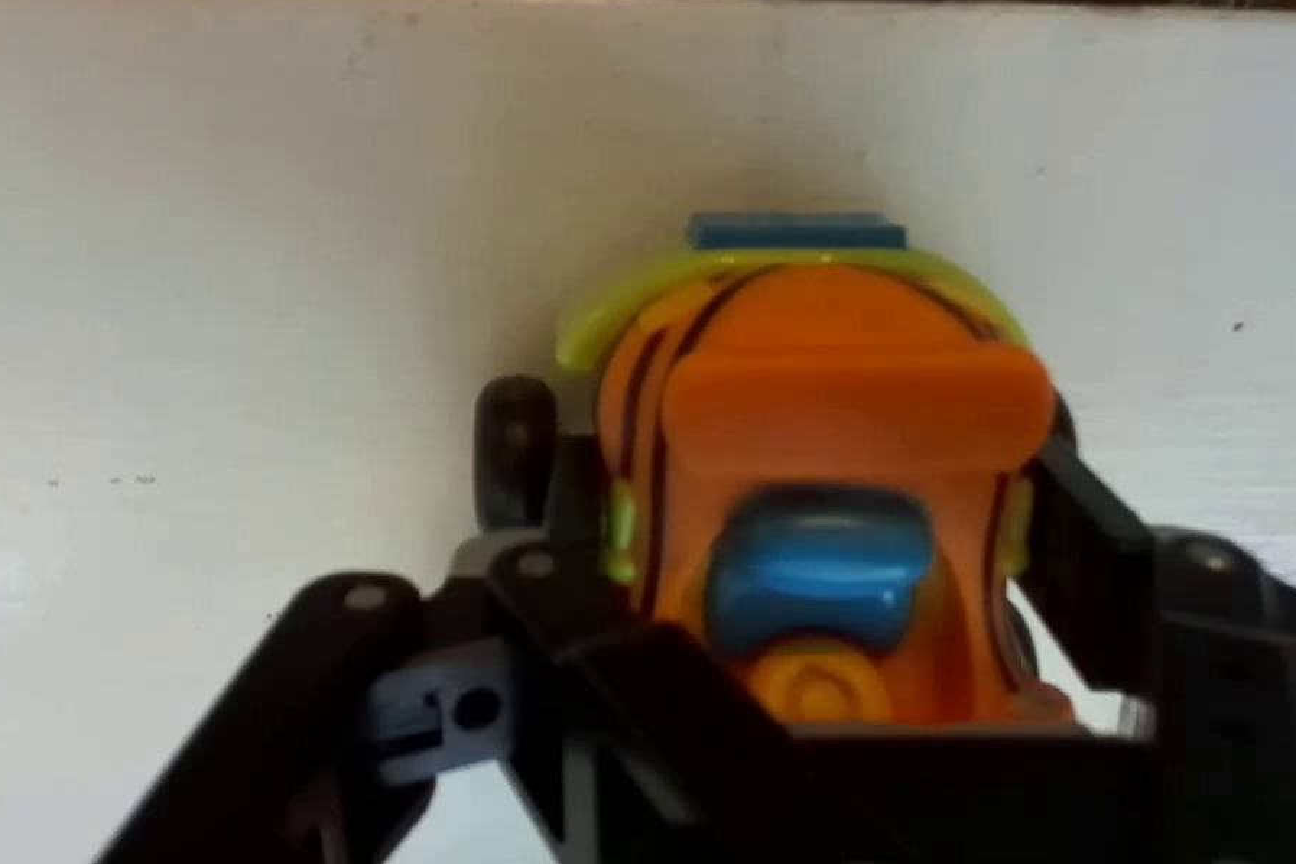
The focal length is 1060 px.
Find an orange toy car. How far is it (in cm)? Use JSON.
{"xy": [791, 486], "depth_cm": 13.7}
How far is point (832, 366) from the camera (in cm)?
13.0
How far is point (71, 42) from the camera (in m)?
0.161
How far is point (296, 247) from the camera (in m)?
0.172
